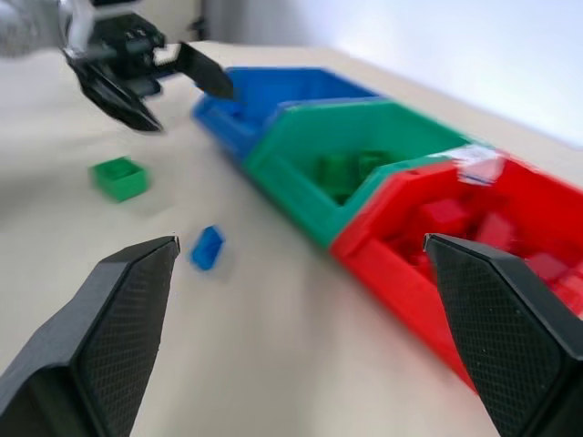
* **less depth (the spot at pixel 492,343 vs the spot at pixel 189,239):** the spot at pixel 492,343
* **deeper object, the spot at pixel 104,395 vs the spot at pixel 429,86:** the spot at pixel 429,86
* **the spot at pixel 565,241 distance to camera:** 26 centimetres
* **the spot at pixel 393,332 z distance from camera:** 22 centimetres
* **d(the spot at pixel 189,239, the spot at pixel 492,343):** 22 centimetres
